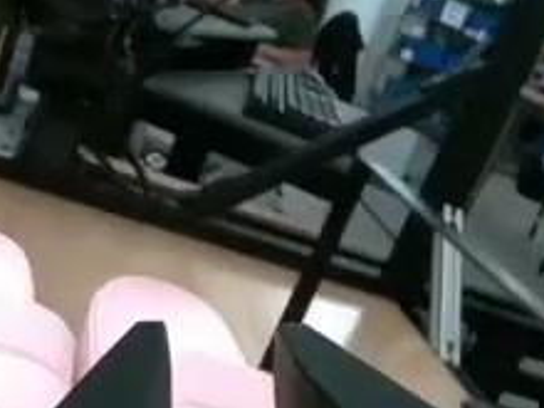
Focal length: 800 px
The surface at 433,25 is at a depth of 355.1cm.
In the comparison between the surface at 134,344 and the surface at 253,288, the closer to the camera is the surface at 134,344.
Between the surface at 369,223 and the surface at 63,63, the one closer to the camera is the surface at 63,63.
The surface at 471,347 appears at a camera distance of 83.7cm.
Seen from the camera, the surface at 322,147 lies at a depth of 73.8cm.
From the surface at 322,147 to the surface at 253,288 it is 14.4cm.
